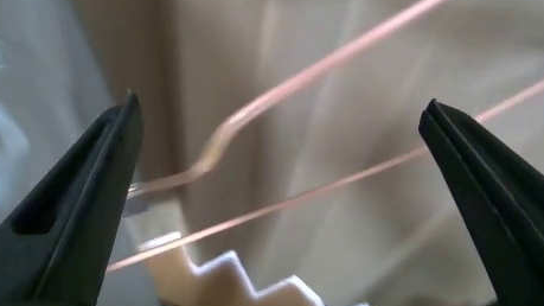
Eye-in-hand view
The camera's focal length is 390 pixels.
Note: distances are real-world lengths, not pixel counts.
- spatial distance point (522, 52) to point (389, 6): 17 centimeters
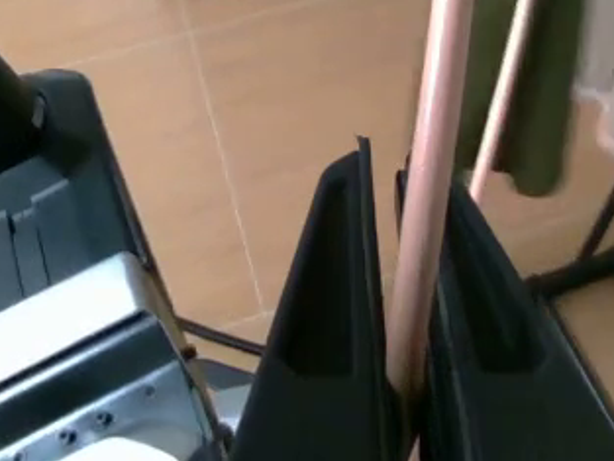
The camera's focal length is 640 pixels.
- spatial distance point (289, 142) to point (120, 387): 108 centimeters
